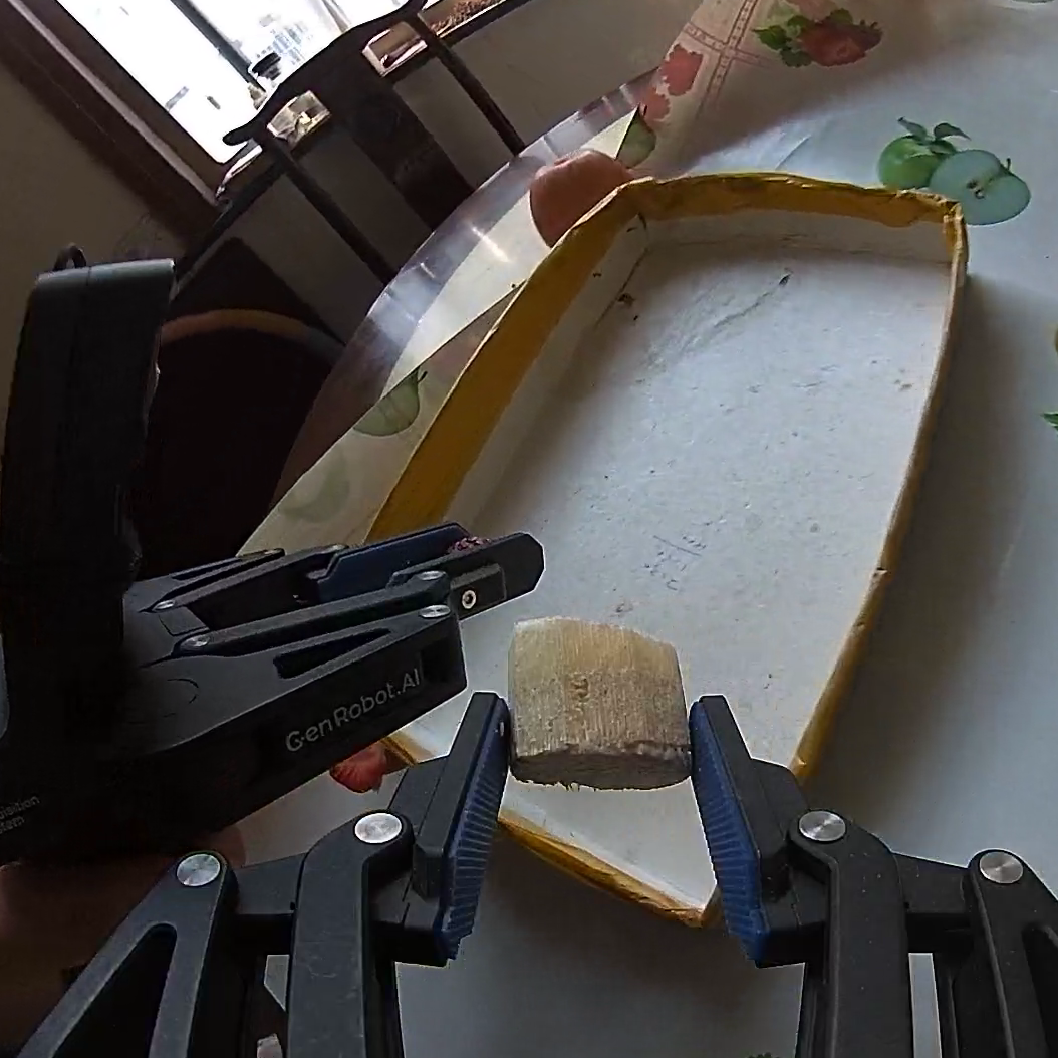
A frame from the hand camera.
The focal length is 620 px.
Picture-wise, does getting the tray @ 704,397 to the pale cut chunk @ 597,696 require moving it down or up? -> Down.
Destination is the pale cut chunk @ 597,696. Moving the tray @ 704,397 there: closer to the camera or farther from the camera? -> Closer.
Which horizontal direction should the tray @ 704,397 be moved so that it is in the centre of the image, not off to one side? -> Left.
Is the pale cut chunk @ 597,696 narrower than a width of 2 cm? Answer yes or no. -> No.
